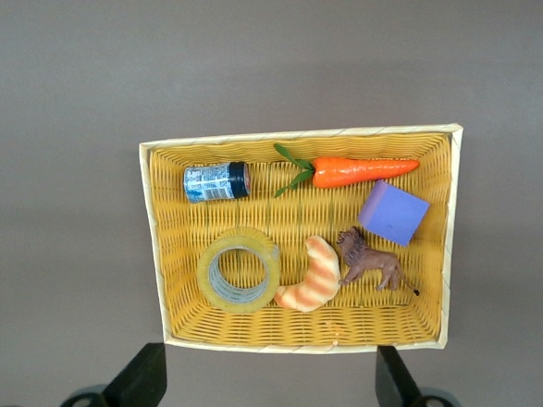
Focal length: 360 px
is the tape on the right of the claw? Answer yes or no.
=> No.
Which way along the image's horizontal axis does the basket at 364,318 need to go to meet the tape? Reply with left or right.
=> Left.
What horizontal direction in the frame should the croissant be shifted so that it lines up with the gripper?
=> Left.
